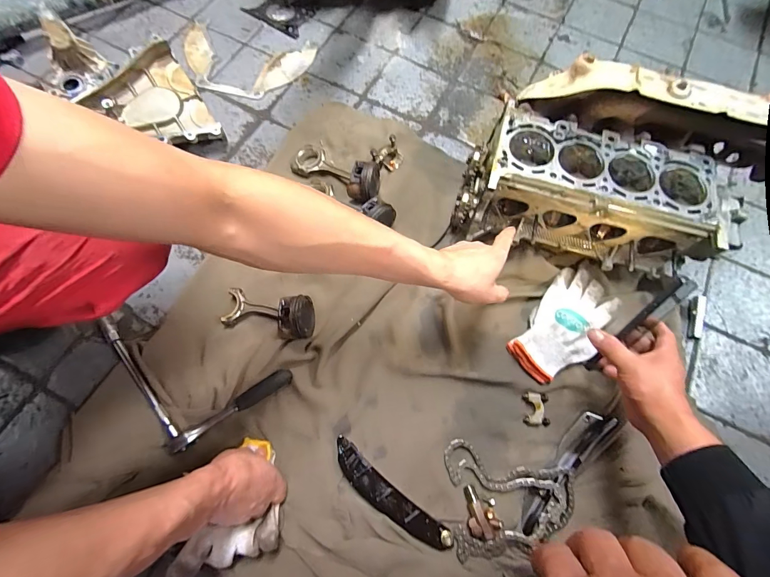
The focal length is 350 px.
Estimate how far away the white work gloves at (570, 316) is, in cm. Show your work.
Edge pixels: (599, 282), (531, 377)
Real size parallel to the image plane ≈ 19.5 cm
Apparent size = √((599 − 531)² + (377 − 282)²) = 117 px
Depth = focal length × real size ÷ apparent size = 350 × 19.5 ÷ 117 = 58.3 cm
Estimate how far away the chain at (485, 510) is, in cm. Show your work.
Edge pixels: (448, 476), (573, 476)
Real size parallel to the image plane ≈ 18.6 cm
Apparent size = 573 − 448 = 125 px
Depth = focal length × real size ÷ apparent size = 350 × 18.6 ÷ 125 = 52.1 cm
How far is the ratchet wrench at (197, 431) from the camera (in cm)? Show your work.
Edge pixels: (108, 316), (183, 451)
Real size parallel to the image plane ≈ 24.2 cm
Apparent size = √((183 − 108)² + (451 − 316)²) = 154 px
Depth = focal length × real size ÷ apparent size = 350 × 24.2 ÷ 154 = 55.0 cm
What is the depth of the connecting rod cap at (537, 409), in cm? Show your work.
Edge pixels: (535, 392), (535, 426)
Real size parallel to the image plane ≈ 5.6 cm
Apparent size = 426 − 392 = 34 px
Depth = focal length × real size ÷ apparent size = 350 × 5.6 ÷ 34 = 57.6 cm
